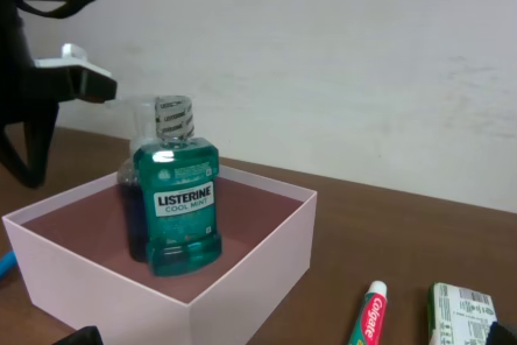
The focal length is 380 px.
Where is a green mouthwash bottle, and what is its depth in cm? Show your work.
Pixel: (177, 163)
Endpoints: (168, 97), (191, 271)
Apparent span = sqrt((191 - 168)**2 + (271 - 97)**2) = 176 px
True span ~ 16.9 cm
Depth = focal length * true span / apparent span = 380 * 16.9 / 176 = 36.5 cm
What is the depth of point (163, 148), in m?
0.335
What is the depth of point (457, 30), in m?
0.495
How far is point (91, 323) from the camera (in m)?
0.296
